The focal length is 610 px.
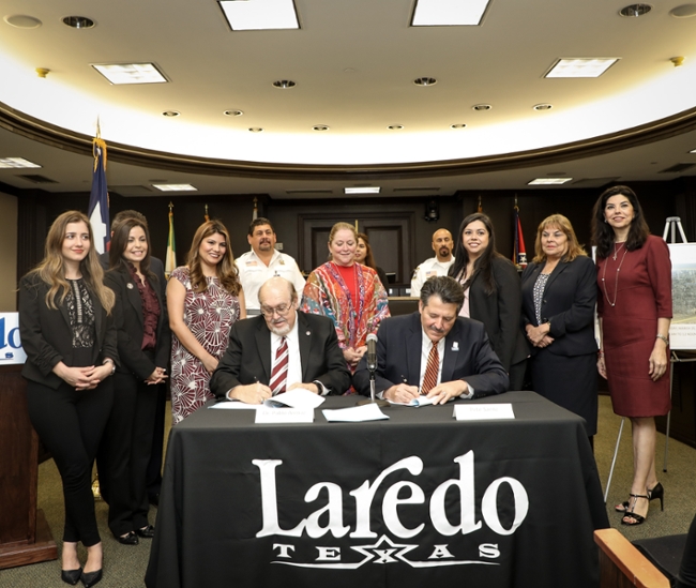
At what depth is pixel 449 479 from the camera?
2033 millimetres

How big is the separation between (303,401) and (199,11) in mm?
3242

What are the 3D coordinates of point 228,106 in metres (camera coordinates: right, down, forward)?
(-1.31, -2.05, 6.71)

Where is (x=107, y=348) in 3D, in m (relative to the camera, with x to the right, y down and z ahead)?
(-1.06, 0.24, 2.71)

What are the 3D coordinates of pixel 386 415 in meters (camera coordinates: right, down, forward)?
(0.13, 0.43, 2.17)

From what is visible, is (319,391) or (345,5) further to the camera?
(345,5)

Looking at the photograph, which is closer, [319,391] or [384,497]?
[384,497]

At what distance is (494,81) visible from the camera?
19.7 feet

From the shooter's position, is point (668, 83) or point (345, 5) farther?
point (668, 83)

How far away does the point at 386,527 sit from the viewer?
202 centimetres

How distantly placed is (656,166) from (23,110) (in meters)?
7.61

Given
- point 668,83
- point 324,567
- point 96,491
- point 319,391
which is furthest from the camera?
point 668,83

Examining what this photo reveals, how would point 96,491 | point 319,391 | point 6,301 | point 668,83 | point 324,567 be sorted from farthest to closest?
point 6,301, point 668,83, point 96,491, point 319,391, point 324,567

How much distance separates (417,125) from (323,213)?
319cm

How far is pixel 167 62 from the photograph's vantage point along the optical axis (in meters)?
5.34

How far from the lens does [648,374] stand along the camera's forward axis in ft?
10.3

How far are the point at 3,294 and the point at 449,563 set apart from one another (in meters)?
9.23

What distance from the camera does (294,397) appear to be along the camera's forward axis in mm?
2381

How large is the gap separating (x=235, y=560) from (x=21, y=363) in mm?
1470

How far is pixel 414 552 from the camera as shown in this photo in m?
2.02

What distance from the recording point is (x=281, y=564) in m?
2.02

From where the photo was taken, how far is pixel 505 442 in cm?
204

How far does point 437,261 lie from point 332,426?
14.5 feet
